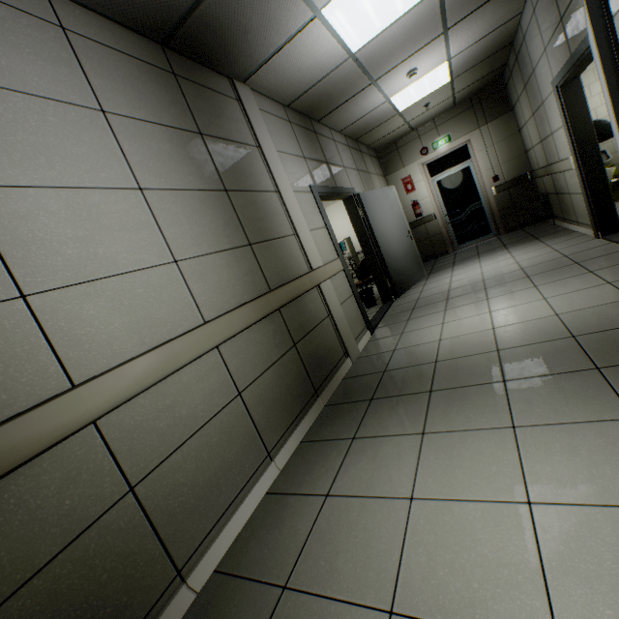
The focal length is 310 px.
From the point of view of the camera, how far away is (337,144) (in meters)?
5.59

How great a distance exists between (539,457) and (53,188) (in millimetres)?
2692

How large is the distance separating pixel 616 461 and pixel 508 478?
0.42 m

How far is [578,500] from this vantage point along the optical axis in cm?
122

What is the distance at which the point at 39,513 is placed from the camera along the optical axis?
1171mm

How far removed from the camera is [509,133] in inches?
280

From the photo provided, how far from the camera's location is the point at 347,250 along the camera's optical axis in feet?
31.5

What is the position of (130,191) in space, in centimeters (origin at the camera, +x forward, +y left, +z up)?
(187, 108, 71)

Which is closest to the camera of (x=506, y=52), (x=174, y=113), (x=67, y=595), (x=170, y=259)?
(x=67, y=595)

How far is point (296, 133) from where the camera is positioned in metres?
4.20

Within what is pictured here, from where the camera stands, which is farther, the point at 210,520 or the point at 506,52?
the point at 506,52

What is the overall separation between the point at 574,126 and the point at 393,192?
2.92 m

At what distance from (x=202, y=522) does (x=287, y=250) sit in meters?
2.33

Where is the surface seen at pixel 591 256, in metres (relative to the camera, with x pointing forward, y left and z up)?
(3.74, -3.41, 0.64)

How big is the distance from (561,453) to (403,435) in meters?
0.82

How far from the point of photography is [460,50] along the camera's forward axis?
4.68 m

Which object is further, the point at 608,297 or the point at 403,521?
the point at 608,297

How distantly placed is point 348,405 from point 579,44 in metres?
4.18

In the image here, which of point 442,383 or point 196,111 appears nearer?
point 442,383

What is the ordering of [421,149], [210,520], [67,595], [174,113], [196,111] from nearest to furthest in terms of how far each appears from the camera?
[67,595] < [210,520] < [174,113] < [196,111] < [421,149]

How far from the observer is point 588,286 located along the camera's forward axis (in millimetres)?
2998

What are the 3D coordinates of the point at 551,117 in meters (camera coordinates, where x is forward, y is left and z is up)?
(4.61, -3.61, 2.86)

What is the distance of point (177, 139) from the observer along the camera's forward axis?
7.61 ft
